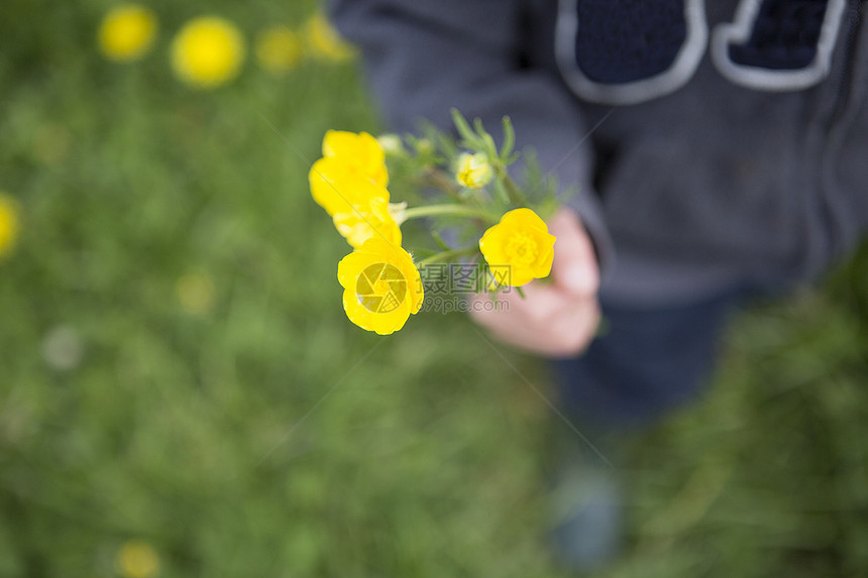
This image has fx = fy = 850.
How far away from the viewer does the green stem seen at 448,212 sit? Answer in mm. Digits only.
355
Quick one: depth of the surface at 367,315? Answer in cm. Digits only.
30.1
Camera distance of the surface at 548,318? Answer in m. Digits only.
0.490
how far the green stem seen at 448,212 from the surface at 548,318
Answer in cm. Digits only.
15.6
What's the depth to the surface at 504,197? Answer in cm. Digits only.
36.5
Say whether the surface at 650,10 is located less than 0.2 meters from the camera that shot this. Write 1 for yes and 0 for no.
0
